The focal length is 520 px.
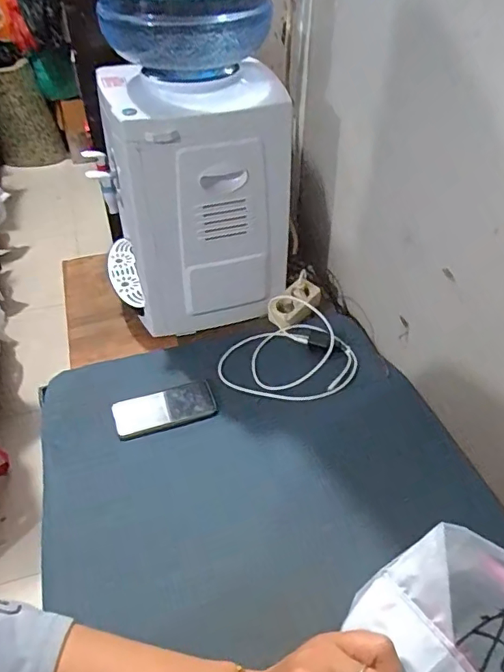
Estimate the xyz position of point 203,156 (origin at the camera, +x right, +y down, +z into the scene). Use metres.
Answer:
(-0.076, -0.282, 0.815)

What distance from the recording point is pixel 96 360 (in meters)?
0.968

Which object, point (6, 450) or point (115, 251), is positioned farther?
point (6, 450)

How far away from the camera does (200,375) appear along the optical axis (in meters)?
0.929

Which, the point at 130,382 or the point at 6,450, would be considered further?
the point at 6,450

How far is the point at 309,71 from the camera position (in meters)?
1.040

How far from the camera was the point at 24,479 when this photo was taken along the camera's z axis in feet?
5.568

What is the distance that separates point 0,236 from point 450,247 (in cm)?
238.9

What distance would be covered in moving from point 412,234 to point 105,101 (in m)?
0.542

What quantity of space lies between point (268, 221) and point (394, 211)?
0.738 ft

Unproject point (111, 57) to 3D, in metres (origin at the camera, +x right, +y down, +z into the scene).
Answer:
(-0.243, -0.482, 0.897)

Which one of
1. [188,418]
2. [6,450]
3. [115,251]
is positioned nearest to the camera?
[188,418]

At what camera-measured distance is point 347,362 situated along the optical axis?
92.7 cm

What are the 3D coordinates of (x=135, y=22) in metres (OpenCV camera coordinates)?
(-0.157, -0.422, 0.697)

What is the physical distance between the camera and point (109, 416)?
0.847 meters

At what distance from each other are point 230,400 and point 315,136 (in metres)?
0.612

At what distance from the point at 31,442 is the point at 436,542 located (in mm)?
1707

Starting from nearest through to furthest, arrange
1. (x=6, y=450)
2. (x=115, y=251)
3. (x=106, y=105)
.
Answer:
1. (x=106, y=105)
2. (x=115, y=251)
3. (x=6, y=450)

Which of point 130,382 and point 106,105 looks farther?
point 130,382

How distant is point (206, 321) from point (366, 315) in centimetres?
32.0

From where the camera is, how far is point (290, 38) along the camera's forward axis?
3.558 feet

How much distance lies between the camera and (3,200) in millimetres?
2426

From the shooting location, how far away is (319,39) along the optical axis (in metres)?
0.959
